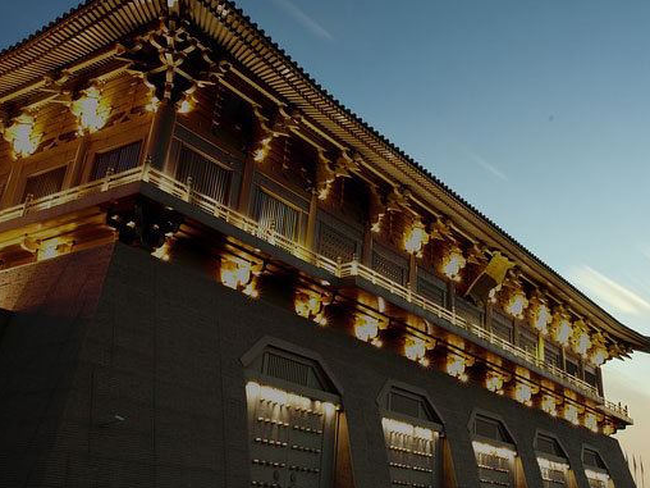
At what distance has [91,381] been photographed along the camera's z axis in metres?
10.5

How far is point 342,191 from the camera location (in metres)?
18.4

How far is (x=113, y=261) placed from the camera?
11.8 m

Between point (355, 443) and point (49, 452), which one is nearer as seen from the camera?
point (49, 452)

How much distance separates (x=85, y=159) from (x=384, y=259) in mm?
8846

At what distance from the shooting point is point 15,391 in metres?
11.0

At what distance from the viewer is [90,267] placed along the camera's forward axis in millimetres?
11985

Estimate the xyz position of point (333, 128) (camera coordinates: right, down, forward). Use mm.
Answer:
(212, -2921, 16480)

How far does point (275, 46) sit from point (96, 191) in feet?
16.2

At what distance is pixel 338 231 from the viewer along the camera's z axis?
1806 centimetres

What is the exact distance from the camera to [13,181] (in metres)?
16.3

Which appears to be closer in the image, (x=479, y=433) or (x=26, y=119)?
(x=26, y=119)

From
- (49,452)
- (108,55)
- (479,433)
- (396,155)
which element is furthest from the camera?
(479,433)

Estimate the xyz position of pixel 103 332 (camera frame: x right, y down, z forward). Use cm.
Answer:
(-375, 149, 1106)

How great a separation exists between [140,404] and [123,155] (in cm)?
607

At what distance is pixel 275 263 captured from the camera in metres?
14.9

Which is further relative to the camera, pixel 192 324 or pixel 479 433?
pixel 479 433

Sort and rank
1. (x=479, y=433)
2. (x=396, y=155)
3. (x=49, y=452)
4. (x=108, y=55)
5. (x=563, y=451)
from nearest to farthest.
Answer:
(x=49, y=452) → (x=108, y=55) → (x=396, y=155) → (x=479, y=433) → (x=563, y=451)

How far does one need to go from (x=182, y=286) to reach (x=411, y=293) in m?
7.54

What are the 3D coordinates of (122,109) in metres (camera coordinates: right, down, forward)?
(-4.70, -3.12, 15.11)

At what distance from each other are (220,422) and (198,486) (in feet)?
4.24

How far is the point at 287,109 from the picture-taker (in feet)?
51.4

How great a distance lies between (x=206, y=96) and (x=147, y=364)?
6712 mm
